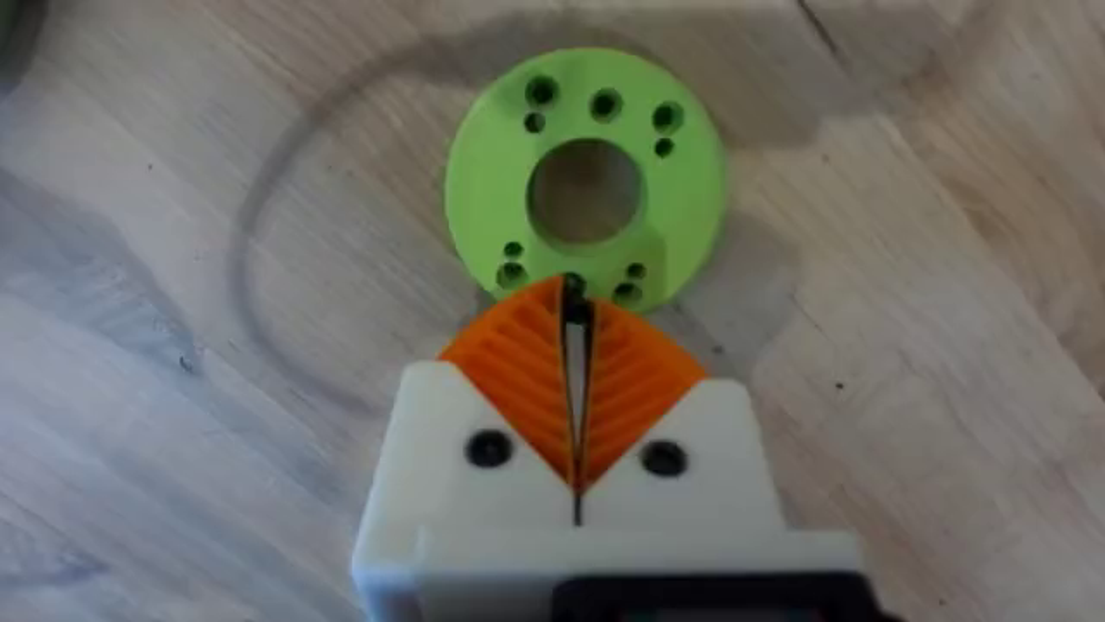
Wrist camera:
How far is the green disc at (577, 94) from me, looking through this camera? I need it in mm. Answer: Approximately 185 millimetres.
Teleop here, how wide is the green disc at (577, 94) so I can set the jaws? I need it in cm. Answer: Approximately 8.5 centimetres.
